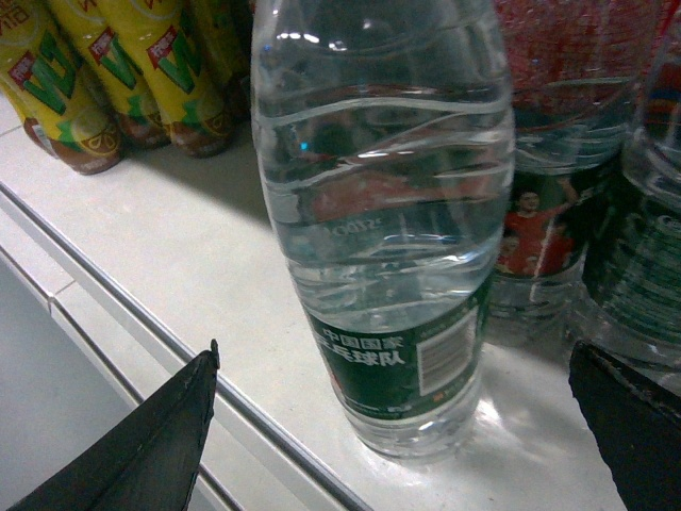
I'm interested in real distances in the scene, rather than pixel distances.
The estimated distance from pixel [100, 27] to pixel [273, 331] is 32.5 cm.
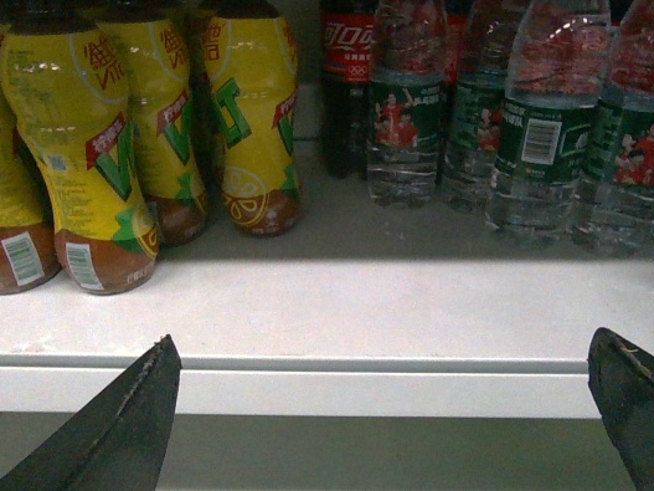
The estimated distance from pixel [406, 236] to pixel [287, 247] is 10.3 cm.
